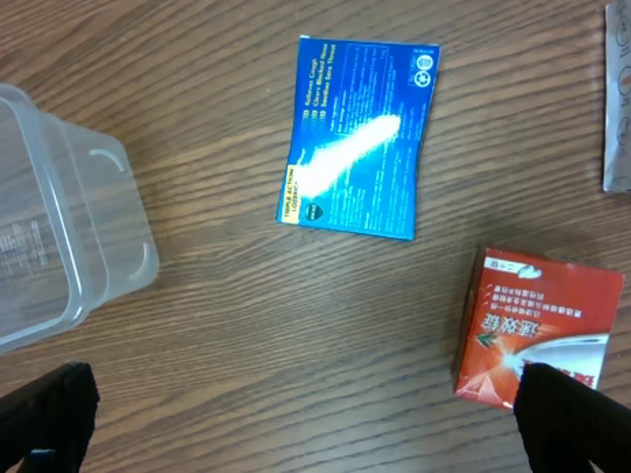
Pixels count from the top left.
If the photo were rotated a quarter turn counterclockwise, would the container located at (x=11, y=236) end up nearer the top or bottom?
Bottom

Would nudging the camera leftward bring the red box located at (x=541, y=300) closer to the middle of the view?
No

